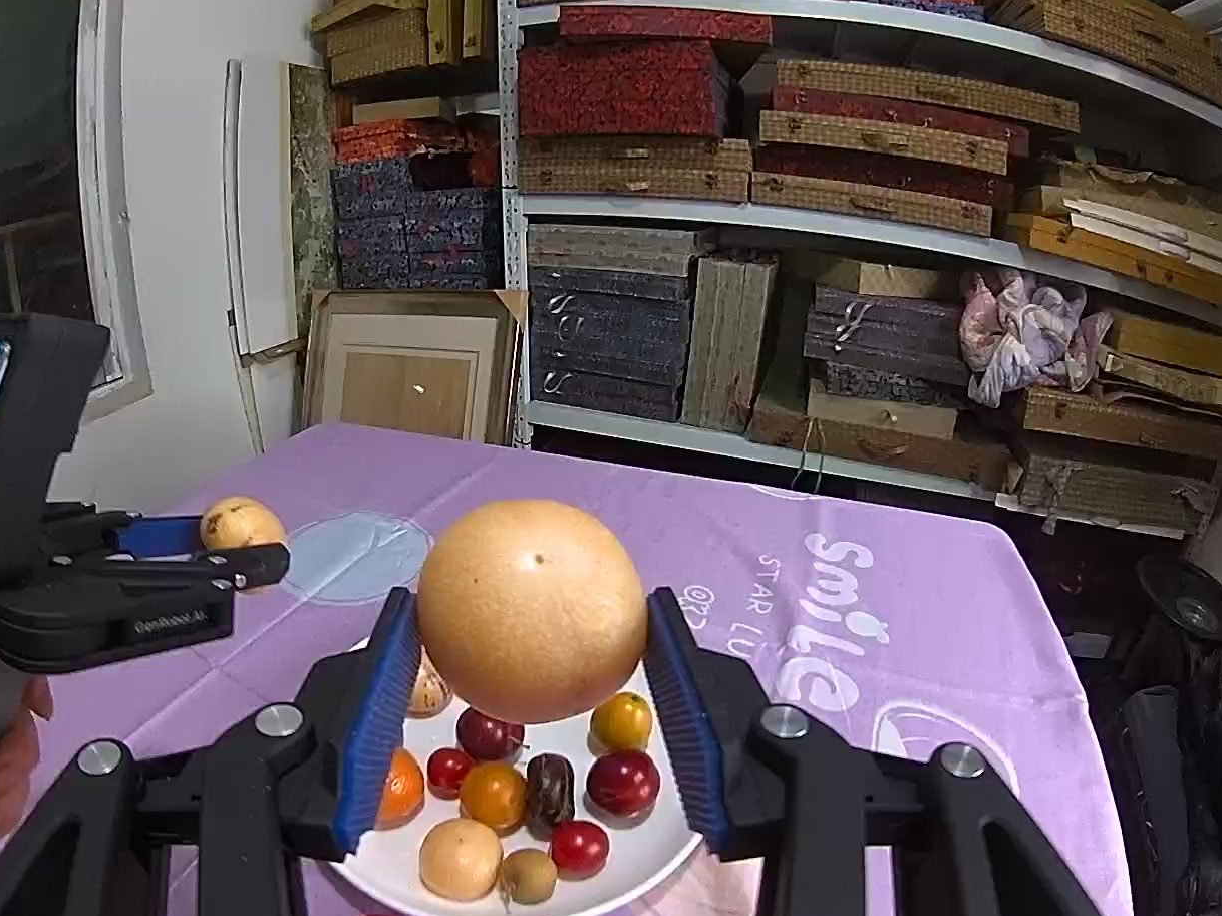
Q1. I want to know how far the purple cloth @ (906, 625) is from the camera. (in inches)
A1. 17.3 inches

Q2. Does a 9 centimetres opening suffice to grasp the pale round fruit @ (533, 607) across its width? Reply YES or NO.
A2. YES

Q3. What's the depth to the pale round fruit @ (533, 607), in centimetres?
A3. 10.6 centimetres

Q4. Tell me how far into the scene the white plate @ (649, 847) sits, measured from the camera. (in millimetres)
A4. 273 millimetres

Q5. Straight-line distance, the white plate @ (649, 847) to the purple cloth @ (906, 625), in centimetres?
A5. 31.3 centimetres

